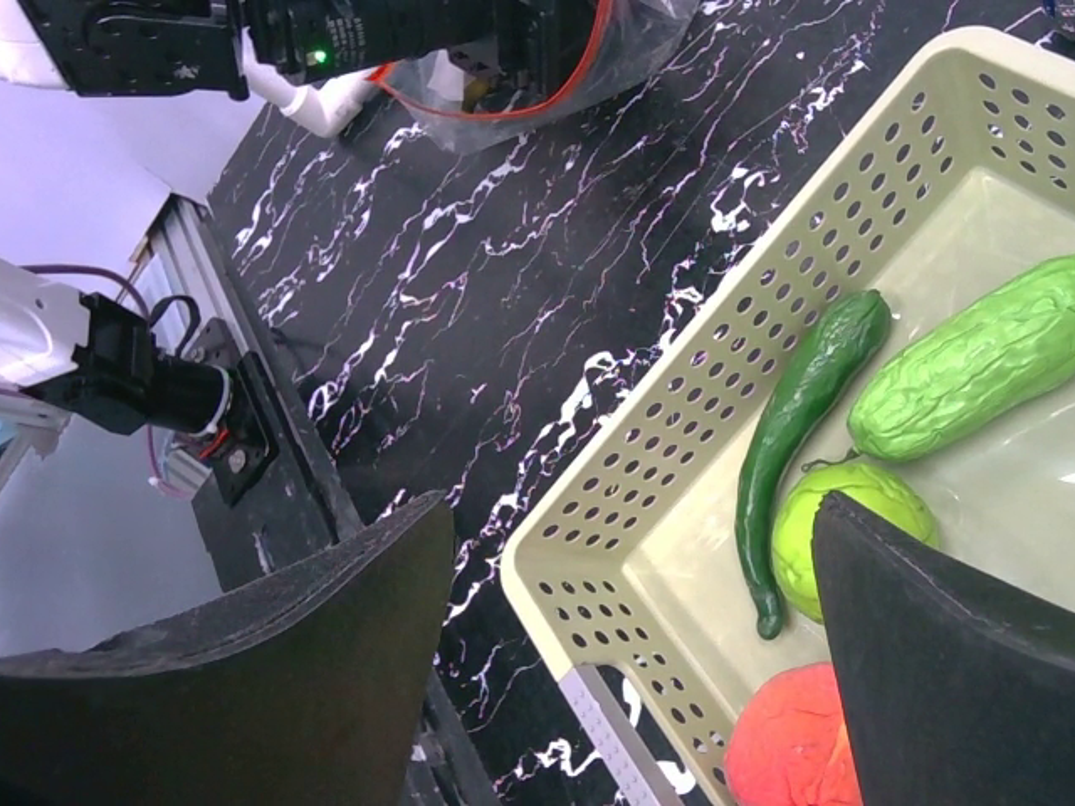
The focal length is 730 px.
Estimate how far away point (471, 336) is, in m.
0.499
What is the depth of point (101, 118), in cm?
72.5
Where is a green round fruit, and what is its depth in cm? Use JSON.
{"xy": [884, 491], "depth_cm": 27.2}
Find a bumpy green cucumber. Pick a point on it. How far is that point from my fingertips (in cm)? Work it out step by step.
Where the fingertips would meet: pixel (632, 504), depth: about 14.9 cm
Bumpy green cucumber: pixel (1018, 343), depth: about 26.9 cm
Ahead = object depth - fingertip depth = 26.9 - 14.9 = 12.0 cm
Right of the fingertips: about 14.2 cm
Down from the fingertips: about -4.4 cm
Straight-line distance = sqrt(ahead^2 + right^2 + down^2) = sqrt(12.0^2 + 14.2^2 + (-4.4)^2) = 19.1 cm
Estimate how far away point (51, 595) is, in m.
0.758
